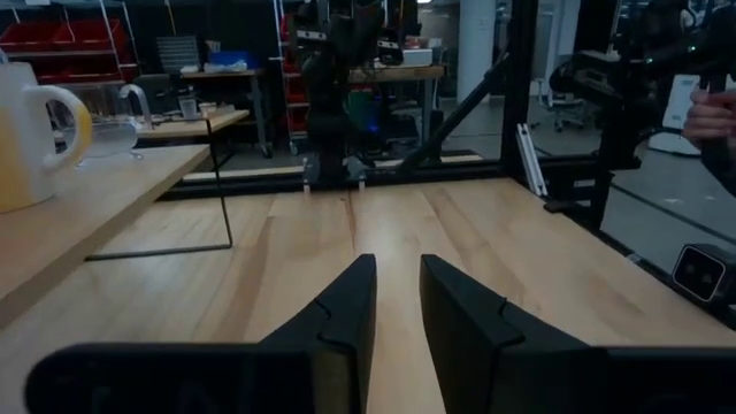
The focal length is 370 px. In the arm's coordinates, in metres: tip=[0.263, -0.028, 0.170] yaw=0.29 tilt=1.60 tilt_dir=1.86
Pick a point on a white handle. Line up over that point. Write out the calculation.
White handle: pixel (41, 93)
Going straight down, the gripper lands: below the image
Gap right in the image: about -0.253 m
Gap up in the image: about 0.188 m
Image right, in the arm's axes = (cos(yaw), sin(yaw)) = (cos(0.29), sin(0.29)) = (0.958, 0.286)
Image up, in the arm's axes = (-sin(yaw), cos(yaw)) = (-0.286, 0.958)
Move = gap right * image right + gap up * image up = -0.253 * (0.958, 0.286) + 0.188 * (-0.286, 0.958) = (-0.296, 0.108) m
New position = tip + move = (0.263, -0.028) + (-0.296, 0.108) = (-0.033, 0.080) m
Distance to move = sqrt((-0.296)^2 + 0.108^2) = 0.315 m
Already lined up (within 0.02 m)? 0.315 >= 0.02, so no
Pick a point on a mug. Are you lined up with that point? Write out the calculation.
Mug: pixel (31, 160)
Going straight down, the gripper lands: below the image
Gap right in the image: about -0.267 m
Gap up in the image: about 0.178 m
Image right, in the arm's axes = (cos(yaw), sin(yaw)) = (cos(0.29), sin(0.29)) = (0.958, 0.286)
Image up, in the arm's axes = (-sin(yaw), cos(yaw)) = (-0.286, 0.958)
Move = gap right * image right + gap up * image up = -0.267 * (0.958, 0.286) + 0.178 * (-0.286, 0.958) = (-0.307, 0.094) m
New position = tip + move = (0.263, -0.028) + (-0.307, 0.094) = (-0.044, 0.066) m
Distance to move = sqrt((-0.307)^2 + 0.094^2) = 0.321 m
Lined up (within 0.02 m)? 0.321 >= 0.02, so no
